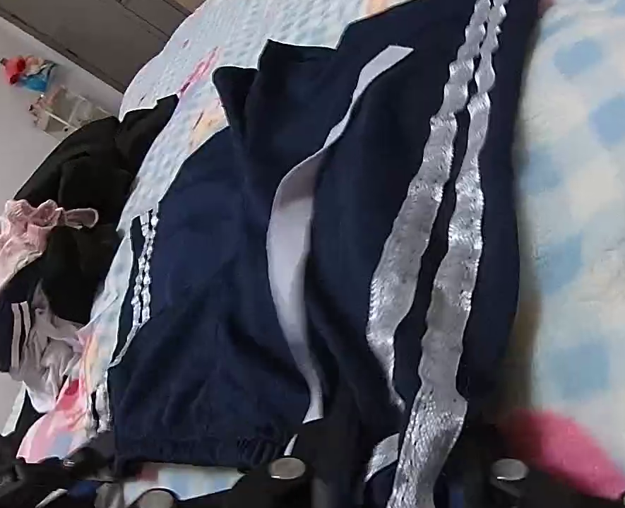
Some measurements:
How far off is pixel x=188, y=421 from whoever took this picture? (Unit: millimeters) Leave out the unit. 200
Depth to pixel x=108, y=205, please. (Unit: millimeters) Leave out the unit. 639
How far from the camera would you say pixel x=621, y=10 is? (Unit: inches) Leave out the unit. 4.0
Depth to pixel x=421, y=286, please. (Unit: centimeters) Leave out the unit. 10.8
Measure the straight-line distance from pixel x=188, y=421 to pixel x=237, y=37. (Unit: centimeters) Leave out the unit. 61.3
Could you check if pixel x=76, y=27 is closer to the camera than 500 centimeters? Yes
